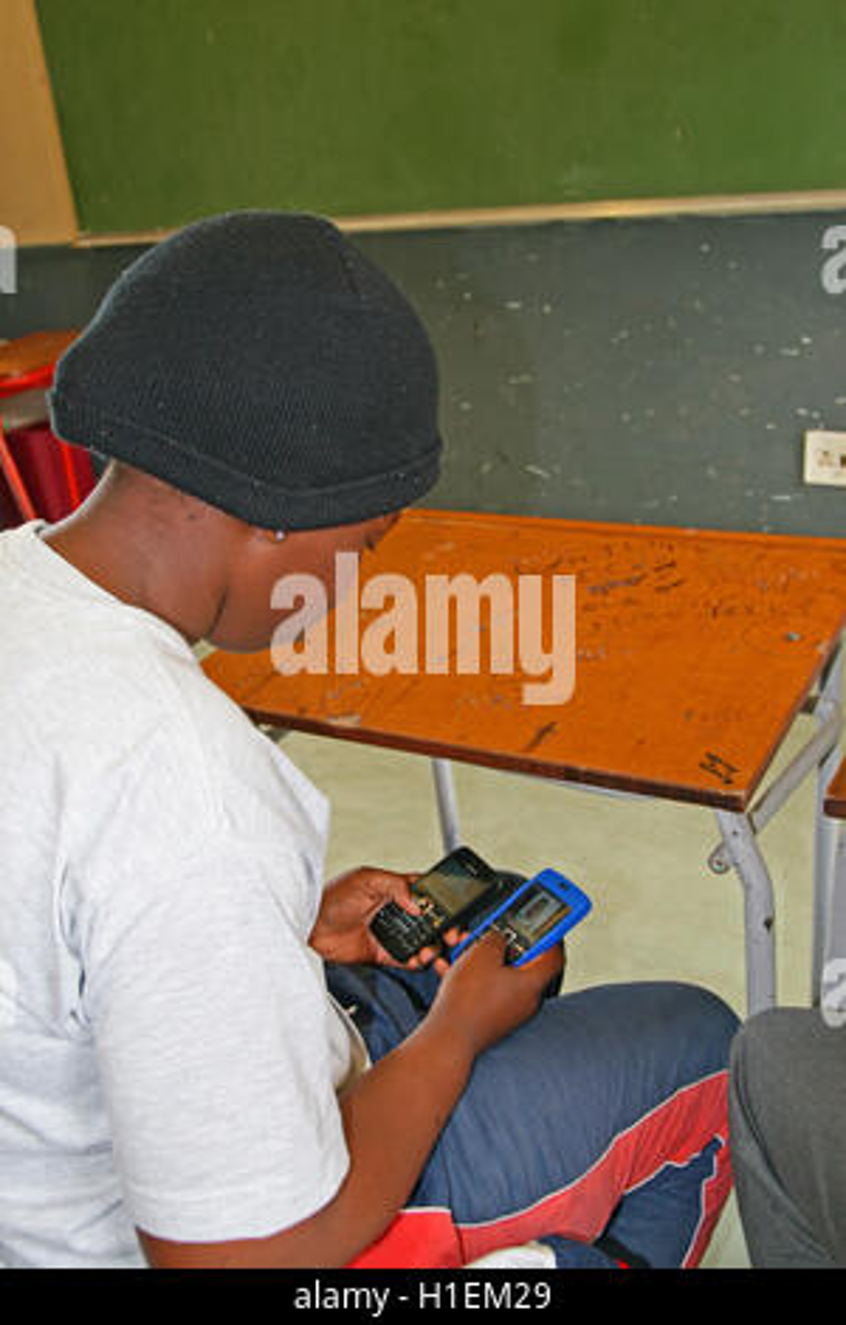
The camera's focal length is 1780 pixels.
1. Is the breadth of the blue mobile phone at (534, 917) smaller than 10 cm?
Yes
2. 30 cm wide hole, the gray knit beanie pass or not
Yes
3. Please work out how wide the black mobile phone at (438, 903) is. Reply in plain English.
4.5 cm wide.
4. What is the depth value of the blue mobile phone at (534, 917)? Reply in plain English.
Maybe 118.0 cm.
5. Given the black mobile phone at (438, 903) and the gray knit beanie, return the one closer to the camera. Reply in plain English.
Looks like the gray knit beanie.
